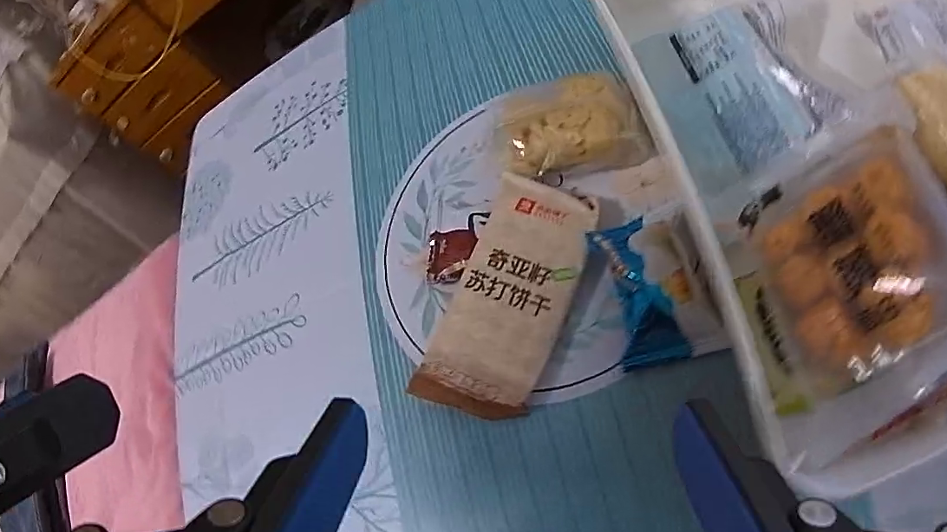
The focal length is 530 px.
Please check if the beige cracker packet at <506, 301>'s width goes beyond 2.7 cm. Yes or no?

Yes

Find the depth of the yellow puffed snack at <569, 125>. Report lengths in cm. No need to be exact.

29 cm

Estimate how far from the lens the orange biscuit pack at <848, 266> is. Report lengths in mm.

172 mm

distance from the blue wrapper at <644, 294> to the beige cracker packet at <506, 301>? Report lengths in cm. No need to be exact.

7 cm

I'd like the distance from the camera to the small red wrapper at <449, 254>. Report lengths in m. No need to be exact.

0.30 m

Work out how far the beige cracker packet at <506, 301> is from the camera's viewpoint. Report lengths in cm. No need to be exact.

27 cm

